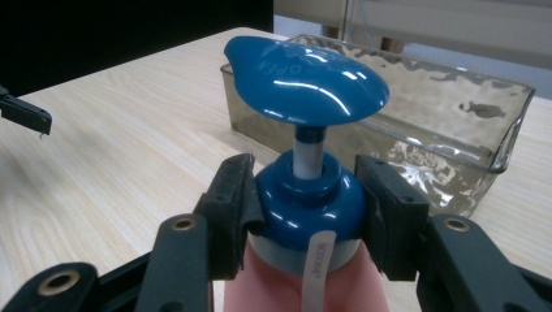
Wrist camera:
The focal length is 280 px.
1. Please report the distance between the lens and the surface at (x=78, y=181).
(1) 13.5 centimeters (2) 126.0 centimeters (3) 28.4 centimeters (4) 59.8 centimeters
3
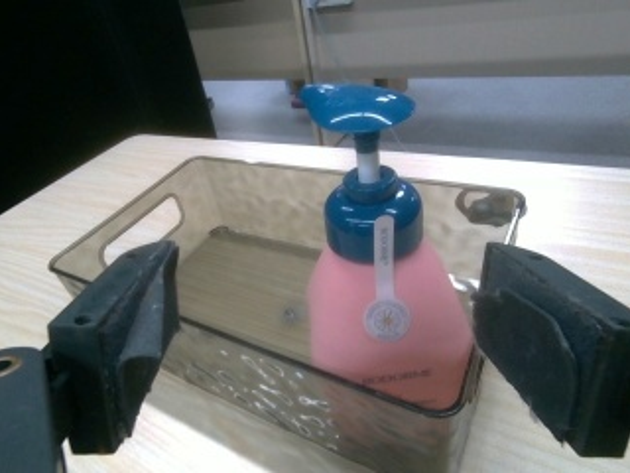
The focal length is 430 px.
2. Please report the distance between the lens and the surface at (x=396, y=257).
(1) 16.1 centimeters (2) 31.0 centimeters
1
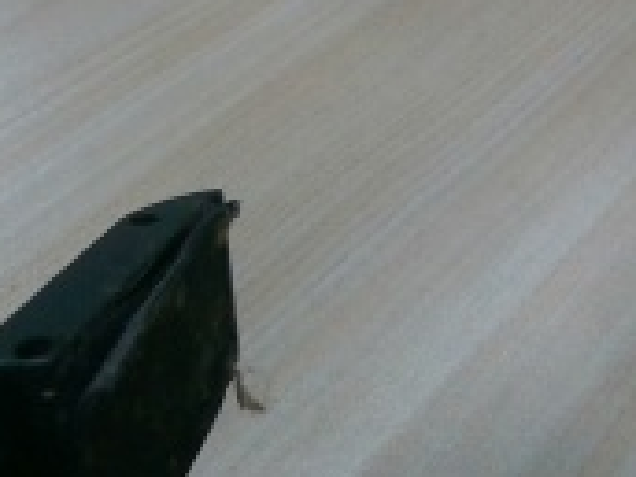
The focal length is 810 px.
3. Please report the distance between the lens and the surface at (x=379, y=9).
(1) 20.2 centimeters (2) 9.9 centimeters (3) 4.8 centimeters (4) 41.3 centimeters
1
